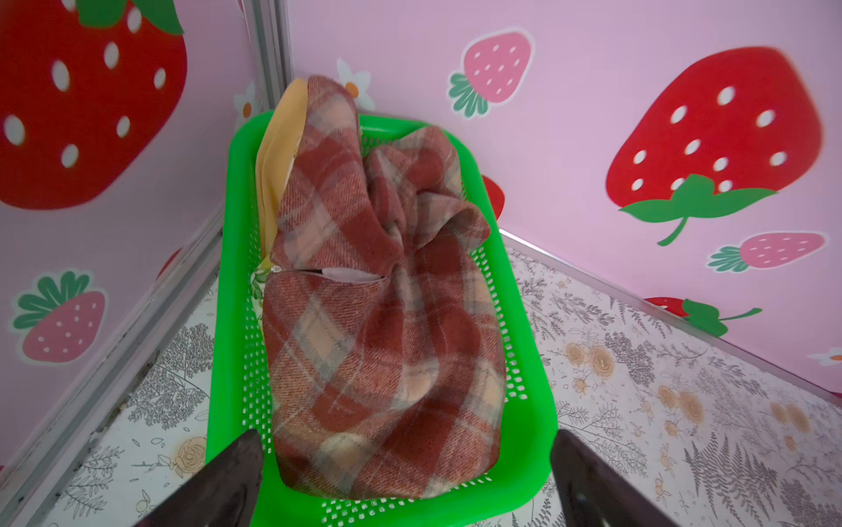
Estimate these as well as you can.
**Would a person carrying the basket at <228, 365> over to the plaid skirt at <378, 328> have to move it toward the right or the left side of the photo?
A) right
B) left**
A

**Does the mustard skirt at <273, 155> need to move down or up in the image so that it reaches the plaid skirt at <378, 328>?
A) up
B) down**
B

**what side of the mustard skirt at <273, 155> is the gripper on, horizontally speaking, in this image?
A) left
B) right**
B

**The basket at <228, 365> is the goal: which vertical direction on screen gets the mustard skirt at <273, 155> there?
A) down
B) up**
A

